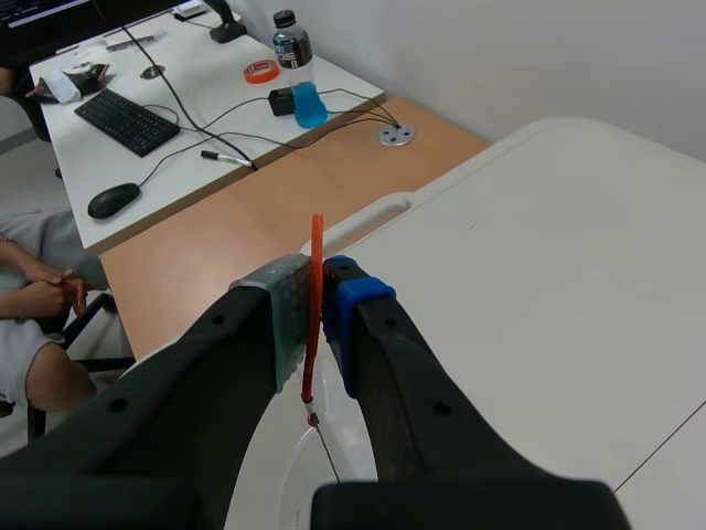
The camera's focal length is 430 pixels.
[request] Tell me how far into the scene the point at (x=214, y=371) sits, measured from the camera.
(A) 7.9 centimeters
(B) 4.6 centimeters
[reply] A
[request] Let me know the depth of the keyboard at (x=127, y=120).
(A) 633.6 centimeters
(B) 346.8 centimeters
(C) 189.8 centimeters
(D) 103.9 centimeters
[reply] D
[request] Along the camera's depth axis, how much farther is the point at (x=103, y=125) than the bottle at (x=296, y=66)?
(A) 22.6 centimeters
(B) 11.6 centimeters
(C) 5.9 centimeters
(D) 44.1 centimeters
[reply] A
[request] is the point at (x=91, y=236) behind the point at (x=568, y=419) depth-wise
(A) No
(B) Yes
[reply] B
[request] depth of the point at (x=438, y=69)
(A) 154.4 centimeters
(B) 80.4 centimeters
[reply] B
[request] Looking at this photo, what's the depth of the point at (x=110, y=257)?
(A) 116.4 centimeters
(B) 77.0 centimeters
(C) 176.2 centimeters
(D) 266.6 centimeters
[reply] B
